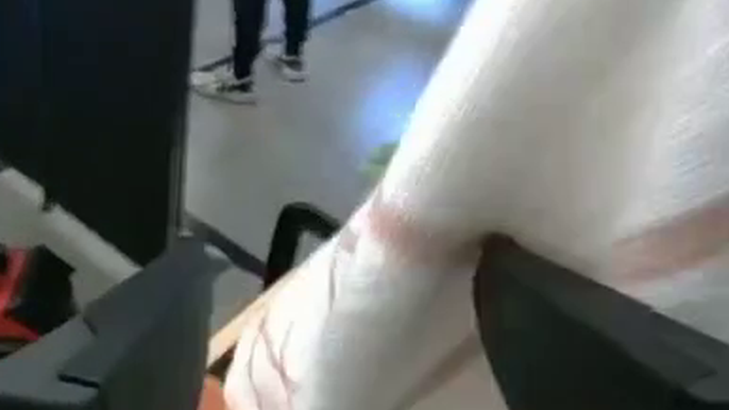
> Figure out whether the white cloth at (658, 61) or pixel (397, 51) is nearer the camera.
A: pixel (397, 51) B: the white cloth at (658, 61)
B
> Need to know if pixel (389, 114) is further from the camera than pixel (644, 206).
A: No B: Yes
B
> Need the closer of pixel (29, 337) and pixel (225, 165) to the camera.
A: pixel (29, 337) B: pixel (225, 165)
A
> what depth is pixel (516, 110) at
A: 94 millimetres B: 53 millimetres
A
